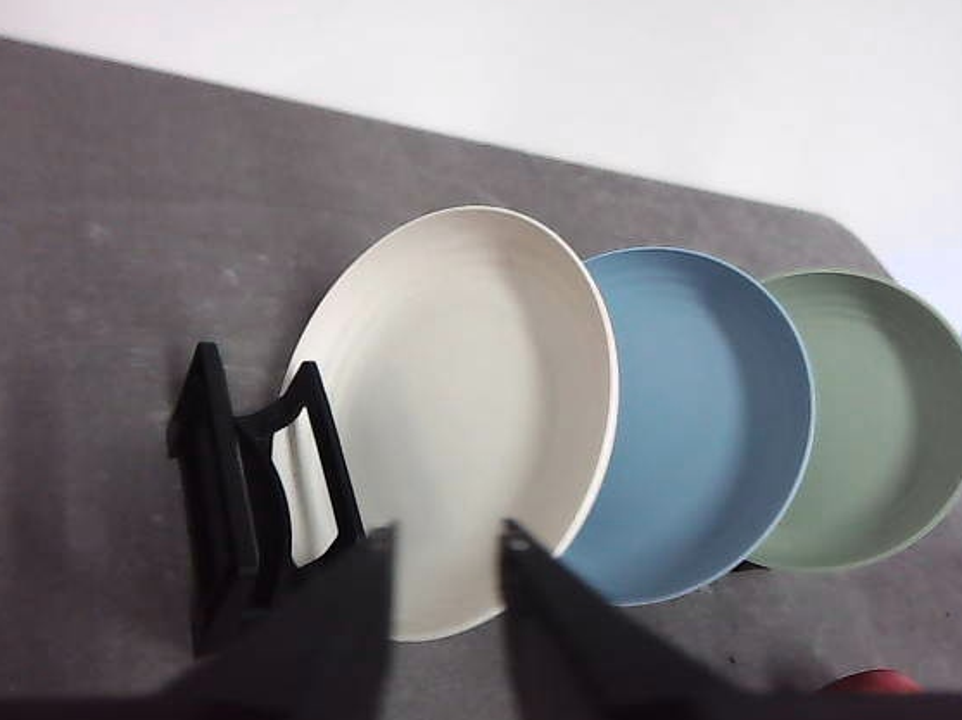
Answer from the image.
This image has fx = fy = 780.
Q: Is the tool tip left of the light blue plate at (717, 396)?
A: Yes
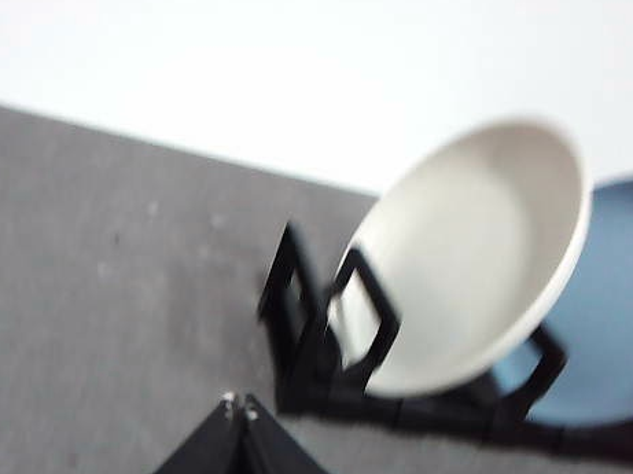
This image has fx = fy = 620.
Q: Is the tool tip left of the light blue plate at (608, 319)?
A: Yes
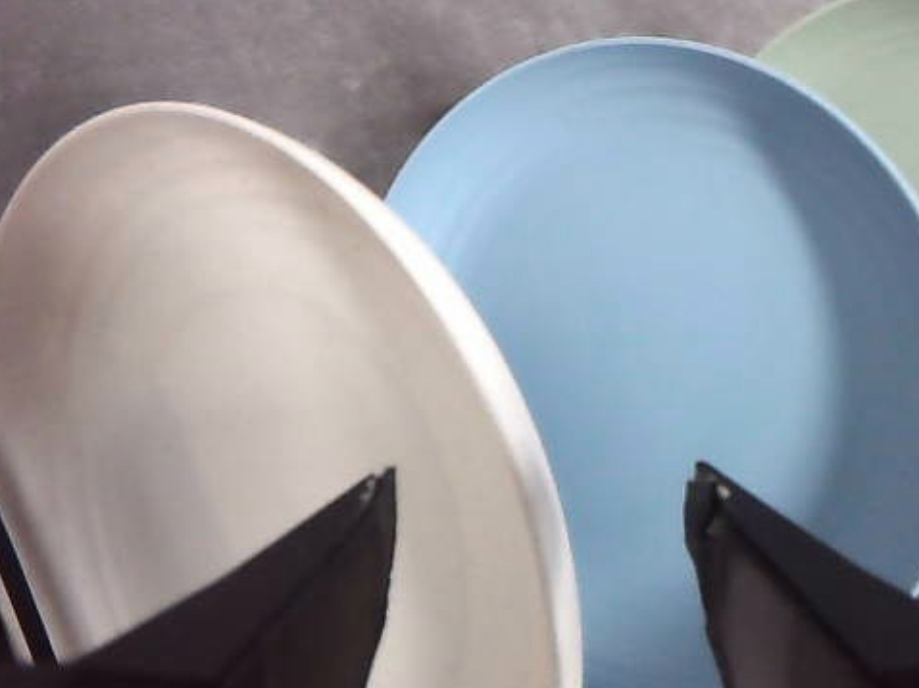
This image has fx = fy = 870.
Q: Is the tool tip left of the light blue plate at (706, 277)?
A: Yes
